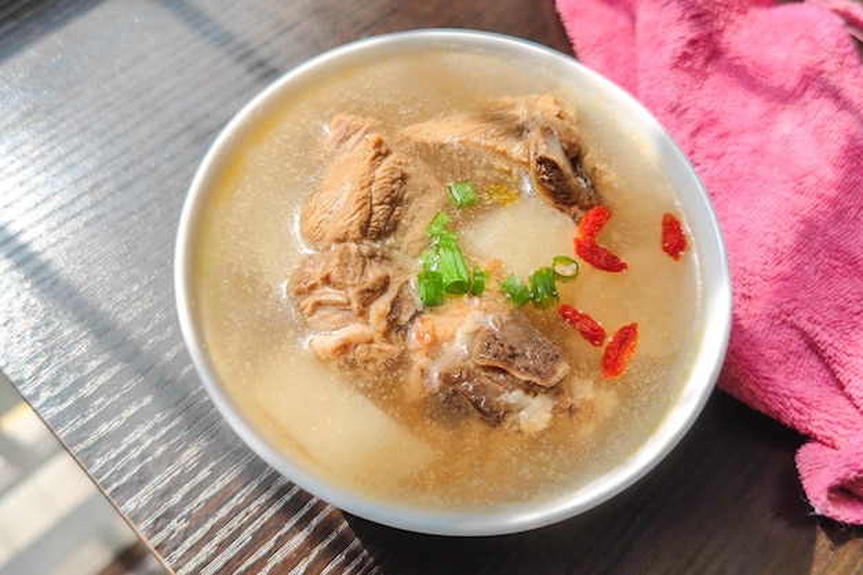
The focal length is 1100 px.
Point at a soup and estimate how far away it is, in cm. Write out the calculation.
Pixel: (501, 237)
Opposite edges: (207, 217), (691, 353)
Size in pixels = √((691 − 207)² + (353 − 217)²) = 503 px
Actual size ≈ 14.7 cm
Distance = focal length × actual size ÷ size in pixels = 1100 × 14.7 ÷ 503 = 32.1 cm
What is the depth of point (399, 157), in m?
0.338
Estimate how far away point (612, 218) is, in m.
0.341
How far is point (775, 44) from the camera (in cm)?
42.0
